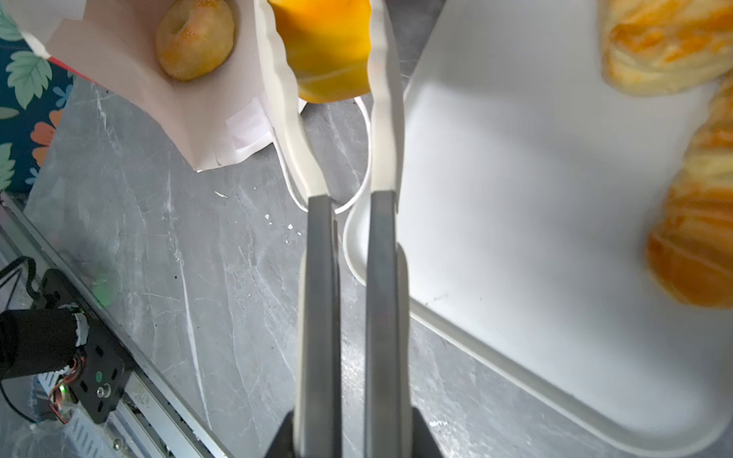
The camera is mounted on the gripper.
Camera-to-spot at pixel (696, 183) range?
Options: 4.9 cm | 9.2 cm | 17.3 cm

17.3 cm

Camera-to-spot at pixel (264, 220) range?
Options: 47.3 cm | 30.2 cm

30.2 cm

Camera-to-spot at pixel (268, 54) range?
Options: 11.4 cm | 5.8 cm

11.4 cm

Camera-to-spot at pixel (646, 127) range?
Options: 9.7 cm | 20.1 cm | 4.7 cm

20.1 cm

